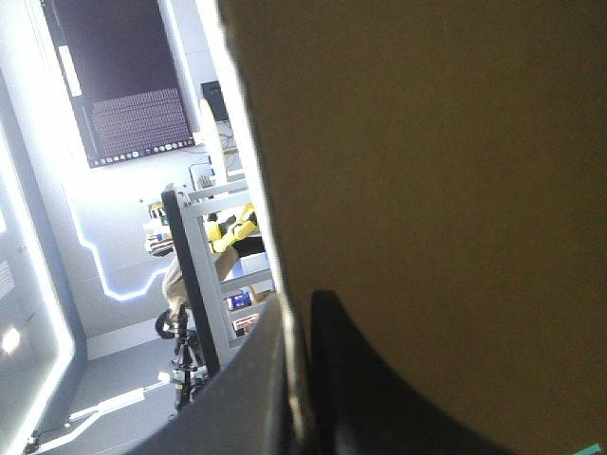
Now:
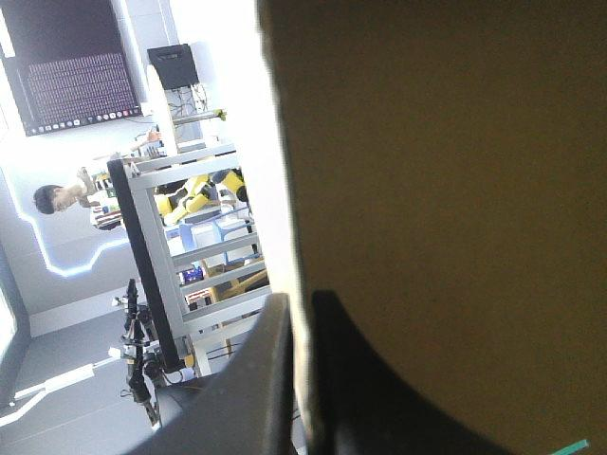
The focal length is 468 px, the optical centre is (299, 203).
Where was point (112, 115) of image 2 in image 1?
[168, 146]
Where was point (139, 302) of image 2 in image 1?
[189, 328]
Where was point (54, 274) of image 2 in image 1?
[111, 298]
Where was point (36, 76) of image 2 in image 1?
[100, 112]
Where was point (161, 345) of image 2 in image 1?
[208, 370]
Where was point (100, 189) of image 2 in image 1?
[154, 217]
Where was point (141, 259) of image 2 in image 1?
[191, 284]
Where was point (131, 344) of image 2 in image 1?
[180, 369]
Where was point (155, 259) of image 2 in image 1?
[203, 284]
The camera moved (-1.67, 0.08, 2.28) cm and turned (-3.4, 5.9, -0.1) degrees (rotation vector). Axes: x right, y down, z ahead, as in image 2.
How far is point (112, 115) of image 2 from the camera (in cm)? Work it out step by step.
In image 1: (168, 146)
Lens distortion: small
Corrected for the turn = (168, 146) rotated by (3.4, -5.9, 0.1) degrees = (113, 115)
Shift in x = 113 - 112 = 1 px, too small to triangulate
Estimated depth: about 613.9 cm
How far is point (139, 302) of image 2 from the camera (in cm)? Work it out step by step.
In image 1: (189, 328)
Lens distortion: small
Corrected for the turn = (189, 328) rotated by (3.4, -5.9, 0.1) degrees = (138, 302)
Shift in x = 138 - 139 = -1 px, too small to triangulate
Estimated depth: about 273.5 cm
